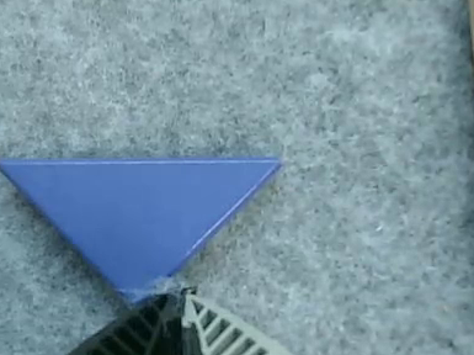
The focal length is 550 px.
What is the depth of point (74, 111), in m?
0.129
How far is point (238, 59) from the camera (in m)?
0.128
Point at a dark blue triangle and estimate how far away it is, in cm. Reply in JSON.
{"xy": [140, 210], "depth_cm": 12.2}
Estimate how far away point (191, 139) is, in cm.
12.8
